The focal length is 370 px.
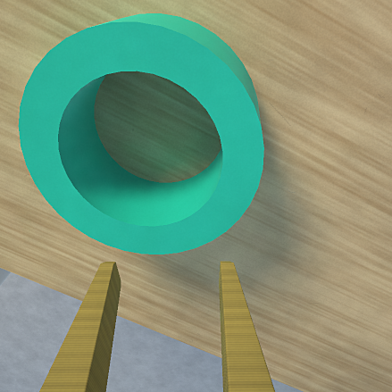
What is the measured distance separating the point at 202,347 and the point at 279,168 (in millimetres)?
170

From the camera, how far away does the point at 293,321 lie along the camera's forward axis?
27.7cm

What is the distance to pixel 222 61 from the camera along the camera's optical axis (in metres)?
0.146

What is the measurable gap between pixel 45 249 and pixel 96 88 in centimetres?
13.0

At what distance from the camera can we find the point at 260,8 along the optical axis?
17.8 cm

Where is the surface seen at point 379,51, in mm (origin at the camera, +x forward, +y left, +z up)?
(181, -90, 71)

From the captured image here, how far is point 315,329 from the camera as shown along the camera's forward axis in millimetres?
279

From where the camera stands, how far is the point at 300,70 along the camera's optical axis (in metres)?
0.190

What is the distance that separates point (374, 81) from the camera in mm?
188

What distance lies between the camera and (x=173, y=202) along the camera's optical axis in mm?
206

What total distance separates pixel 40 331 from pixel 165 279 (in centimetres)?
152.5

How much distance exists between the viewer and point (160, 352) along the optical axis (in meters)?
1.548

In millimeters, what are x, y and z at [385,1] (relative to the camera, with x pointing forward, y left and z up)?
(171, -88, 90)

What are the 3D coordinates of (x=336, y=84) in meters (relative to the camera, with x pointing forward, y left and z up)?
(0.191, -0.072, 0.058)

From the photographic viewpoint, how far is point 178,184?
225 millimetres
